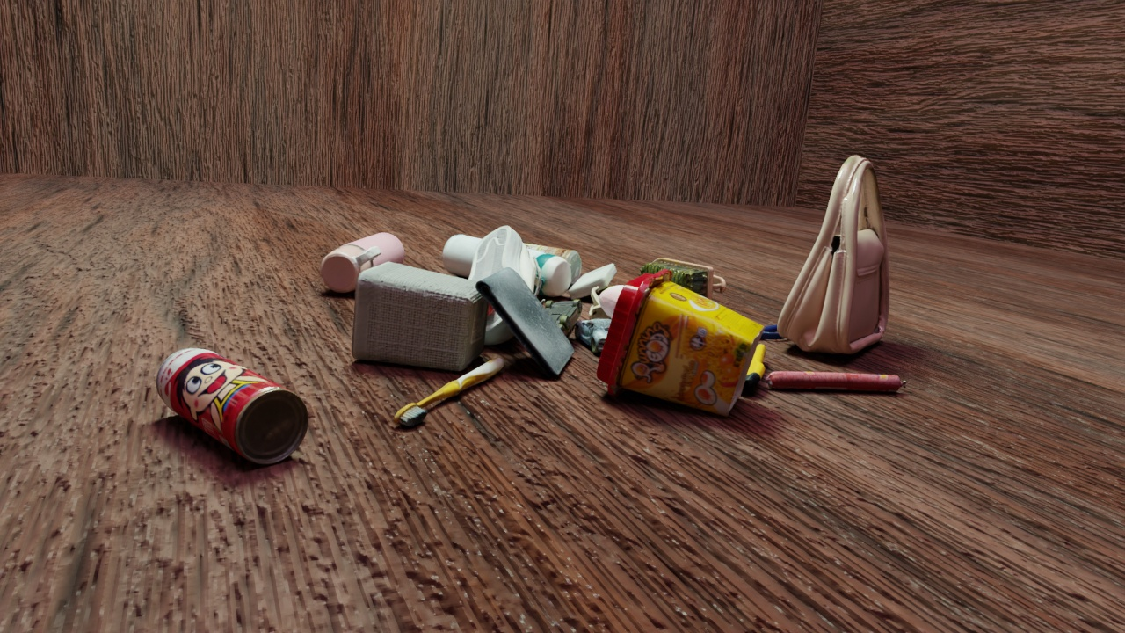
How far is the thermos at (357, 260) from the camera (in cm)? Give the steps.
Edge pixels: (324, 283), (398, 238)
Physical size across the view ≈ 12.5 cm
Apparent size = √((398 - 324)² + (283 - 238)²) = 87 px
Focal length ≈ 810 px
Distance = focal length · physical size / apparent size = 810 · 12.5 / 87 = 116.4 cm
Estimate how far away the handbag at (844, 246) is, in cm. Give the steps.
Edge pixels: (872, 164), (798, 347)
Physical size across the view ≈ 24.1 cm
Apparent size = √((872 - 798)² + (347 - 164)²) = 197 px
Distance = focal length · physical size / apparent size = 810 · 24.1 / 197 = 99.1 cm
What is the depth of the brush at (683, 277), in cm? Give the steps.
Edge pixels: (647, 262), (724, 290)
Physical size across the view ≈ 12.4 cm
Apparent size = √((724 - 647)² + (290 - 262)²) = 82 px
Distance = focal length · physical size / apparent size = 810 · 12.4 / 82 = 122.5 cm
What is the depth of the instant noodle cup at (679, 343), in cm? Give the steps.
Edge pixels: (610, 322), (751, 360)
Physical size across the view ≈ 13.6 cm
Apparent size = √((751 - 610)² + (360 - 322)²) = 146 px
Distance = focal length · physical size / apparent size = 810 · 13.6 / 146 = 75.5 cm
